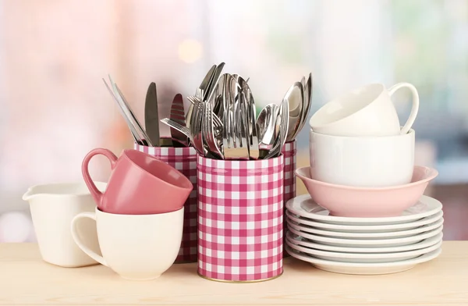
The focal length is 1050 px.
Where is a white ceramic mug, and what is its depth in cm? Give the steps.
Position in the image: (134, 242)
Opposite edges: (72, 235), (179, 246)
Size in the image = √((179 - 72)² + (246 - 235)²) = 108 px
Real size ≈ 13.0 cm
Distance = focal length · real size / size in the image = 1050 · 13.0 / 108 = 126.4 cm
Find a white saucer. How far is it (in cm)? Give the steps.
Position in the image: (322, 213)
Opposite edges: (286, 207), (437, 211)
Size in the image = √((437 - 286)² + (211 - 207)²) = 151 px
Real size ≈ 19.6 cm
Distance = focal length · real size / size in the image = 1050 · 19.6 / 151 = 136.3 cm
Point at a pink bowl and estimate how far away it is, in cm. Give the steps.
Position in the image: (367, 195)
Opposite edges: (311, 195), (423, 192)
Size in the image = √((423 - 311)² + (195 - 192)²) = 112 px
Real size ≈ 13.9 cm
Distance = focal length · real size / size in the image = 1050 · 13.9 / 112 = 130.3 cm
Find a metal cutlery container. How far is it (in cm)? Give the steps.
Position in the image: (240, 218)
Opposite edges: (240, 161), (240, 281)
Size in the image = 281 - 161 = 120 px
Real size ≈ 14.6 cm
Distance = focal length · real size / size in the image = 1050 · 14.6 / 120 = 127.8 cm
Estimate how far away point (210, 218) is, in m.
1.284
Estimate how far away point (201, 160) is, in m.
1.287
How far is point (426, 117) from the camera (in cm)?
153.8
